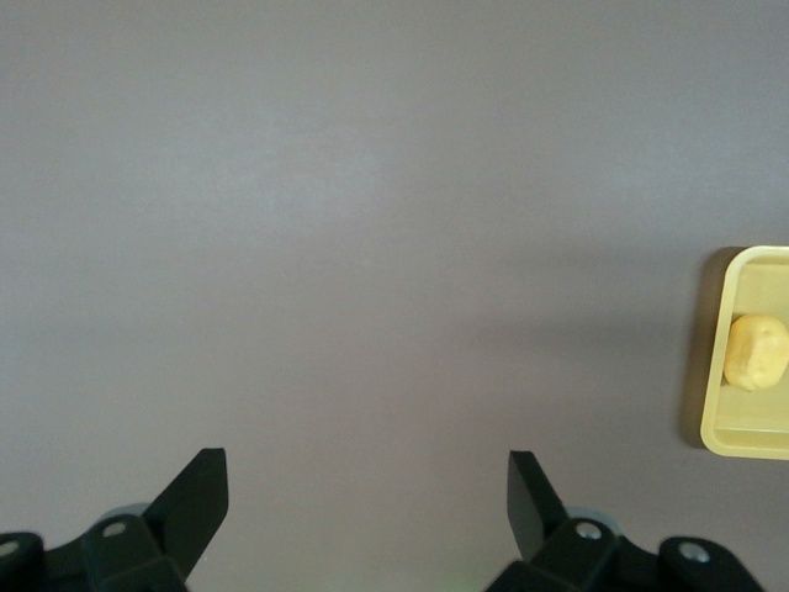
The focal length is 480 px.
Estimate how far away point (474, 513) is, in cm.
65.0
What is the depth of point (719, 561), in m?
0.09
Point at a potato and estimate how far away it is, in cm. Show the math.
Pixel: (755, 350)
Edges: (755, 315), (755, 390)
Apparent size = 390 - 315 = 75 px
True size: about 8.8 cm
Distance = focal length * true size / apparent size = 480 * 8.8 / 75 = 56.3 cm
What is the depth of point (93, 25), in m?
0.58
